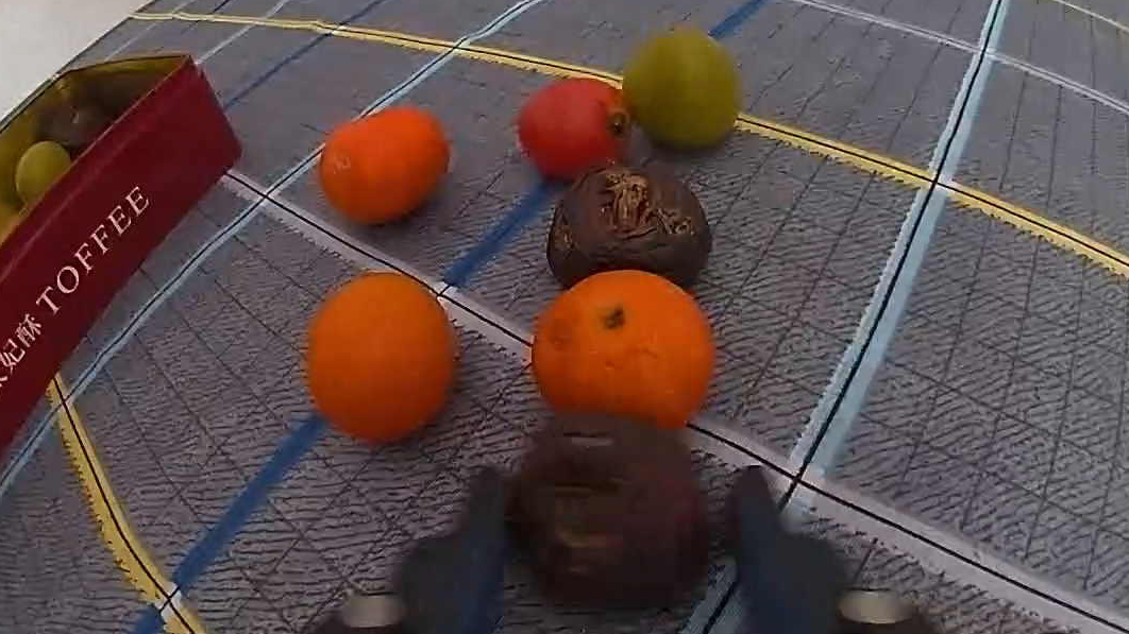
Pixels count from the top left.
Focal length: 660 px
[INFO] the green fruit near (678, 78) measured width: 3.5 centimetres.
[INFO] depth at the dark brown fruit near (620, 217): 15.0 centimetres.
[INFO] the red fruit near (572, 125) observed depth: 18.1 centimetres.
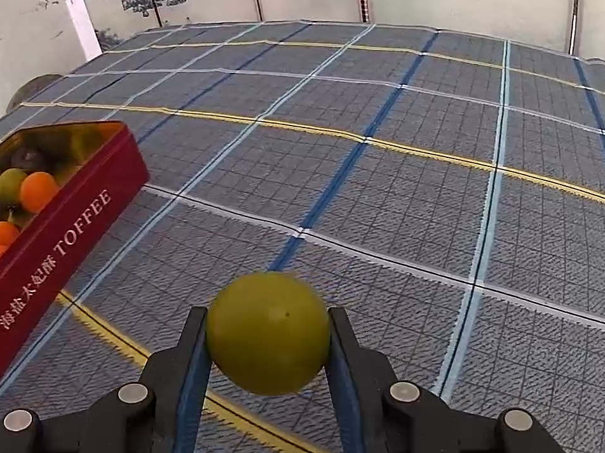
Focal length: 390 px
[INFO] the yellow-green fruit near (266, 330) measured width: 3.5 centimetres.
[INFO] depth at the yellow-green fruit near (266, 330): 10.0 centimetres.
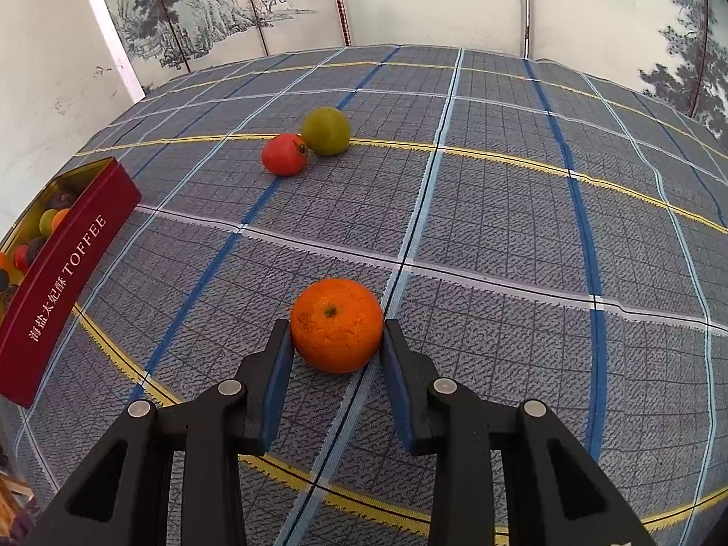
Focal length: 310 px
[INFO] the orange fruit near (336, 317) measured width: 3.3 centimetres.
[INFO] depth at the green fruit near (325, 127): 20.8 centimetres.
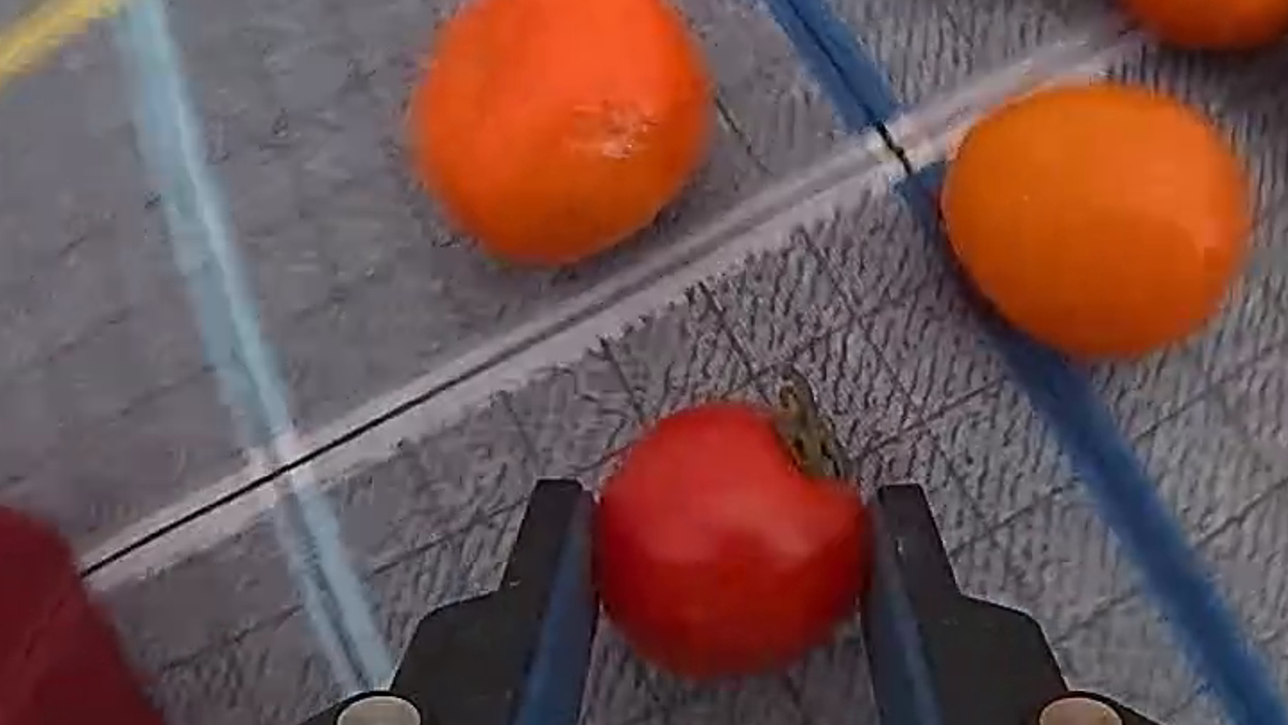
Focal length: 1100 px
[INFO] the red tomato-like fruit near (732, 562) measured width: 2.9 centimetres.
[INFO] depth at the red tomato-like fruit near (732, 562): 11.1 centimetres.
